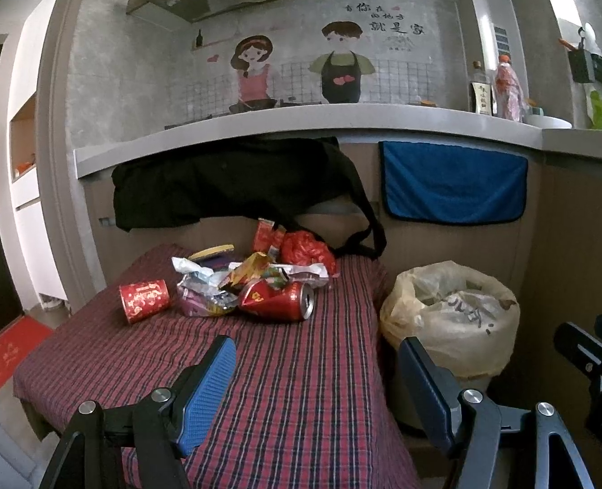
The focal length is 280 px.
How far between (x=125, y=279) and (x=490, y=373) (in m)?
0.765

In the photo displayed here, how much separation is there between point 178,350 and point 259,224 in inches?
13.31

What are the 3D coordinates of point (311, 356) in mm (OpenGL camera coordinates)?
(12, -137, -320)

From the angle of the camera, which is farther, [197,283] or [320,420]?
[197,283]

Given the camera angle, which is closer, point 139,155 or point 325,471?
point 325,471

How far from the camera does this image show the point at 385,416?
0.938ft

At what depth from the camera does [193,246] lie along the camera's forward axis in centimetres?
69.9

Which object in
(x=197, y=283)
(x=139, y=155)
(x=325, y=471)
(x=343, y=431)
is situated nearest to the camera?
(x=325, y=471)

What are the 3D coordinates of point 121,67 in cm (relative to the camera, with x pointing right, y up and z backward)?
(-73.8, 73.7, -77.3)

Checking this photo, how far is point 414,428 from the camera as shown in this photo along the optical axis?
0.413 meters

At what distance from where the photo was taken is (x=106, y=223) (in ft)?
2.453

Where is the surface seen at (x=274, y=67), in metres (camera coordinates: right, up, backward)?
(-0.124, 0.759, -1.002)

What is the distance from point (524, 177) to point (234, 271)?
63.5cm

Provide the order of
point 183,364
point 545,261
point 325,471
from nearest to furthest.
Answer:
point 325,471 → point 183,364 → point 545,261

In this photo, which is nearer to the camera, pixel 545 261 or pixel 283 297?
pixel 283 297

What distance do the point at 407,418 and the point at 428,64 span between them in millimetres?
1207

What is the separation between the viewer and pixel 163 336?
1.203 feet

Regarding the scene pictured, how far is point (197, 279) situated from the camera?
41.1cm

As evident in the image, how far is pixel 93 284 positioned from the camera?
774mm

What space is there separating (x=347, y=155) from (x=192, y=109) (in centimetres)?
95.9

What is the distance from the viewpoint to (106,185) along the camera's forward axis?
700 millimetres

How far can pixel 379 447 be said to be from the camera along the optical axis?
20.7 centimetres

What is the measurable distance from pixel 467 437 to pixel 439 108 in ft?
1.858
